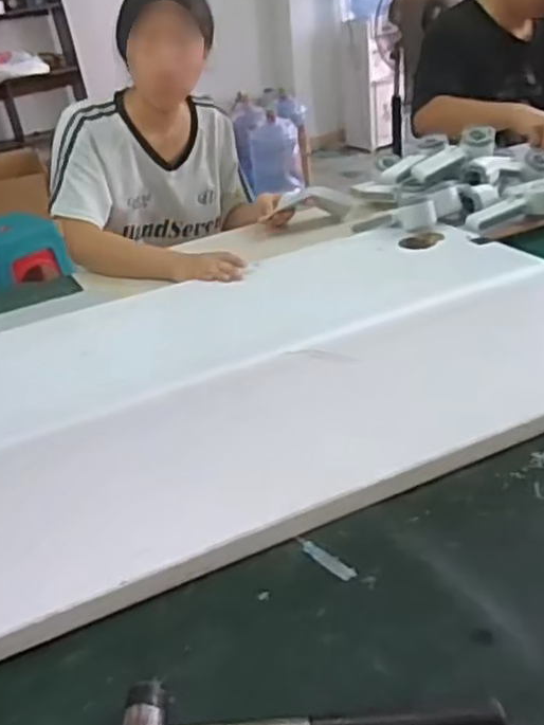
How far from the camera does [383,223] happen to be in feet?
4.444

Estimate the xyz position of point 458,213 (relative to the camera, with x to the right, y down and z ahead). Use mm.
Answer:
(321, -265, 1322)

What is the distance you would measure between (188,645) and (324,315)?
0.634 meters

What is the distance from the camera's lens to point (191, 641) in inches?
24.76

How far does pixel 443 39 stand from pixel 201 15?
658mm

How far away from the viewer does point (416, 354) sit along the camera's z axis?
915mm

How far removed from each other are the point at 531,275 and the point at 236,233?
58.2 centimetres

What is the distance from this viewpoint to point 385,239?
4.239ft

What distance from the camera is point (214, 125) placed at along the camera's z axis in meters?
1.520

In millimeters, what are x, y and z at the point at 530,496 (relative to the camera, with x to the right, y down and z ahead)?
(240, 122, 740)

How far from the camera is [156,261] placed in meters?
1.262

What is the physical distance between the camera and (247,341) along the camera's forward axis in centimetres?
114.7

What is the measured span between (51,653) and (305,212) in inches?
41.00

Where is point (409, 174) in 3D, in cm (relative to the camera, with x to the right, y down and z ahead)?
(25.0, -35.4, 139.4)

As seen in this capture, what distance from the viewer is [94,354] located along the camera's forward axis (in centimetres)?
107.4

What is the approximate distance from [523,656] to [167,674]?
26.7 cm

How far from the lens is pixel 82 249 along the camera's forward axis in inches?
51.10
